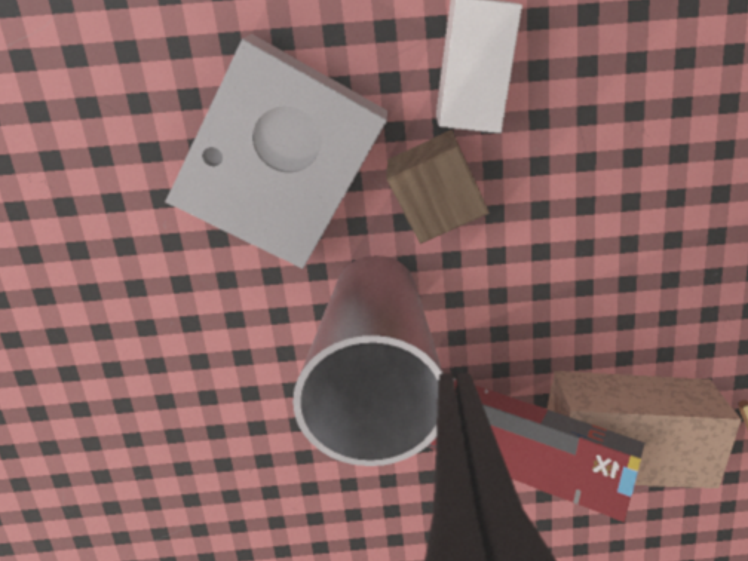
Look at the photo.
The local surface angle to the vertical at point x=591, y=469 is 62°.
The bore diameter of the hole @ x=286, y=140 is 3.4 cm.
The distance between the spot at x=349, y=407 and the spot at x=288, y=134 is 13.9 cm.
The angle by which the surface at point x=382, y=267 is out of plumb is 6°.
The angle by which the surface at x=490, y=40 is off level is 0°.
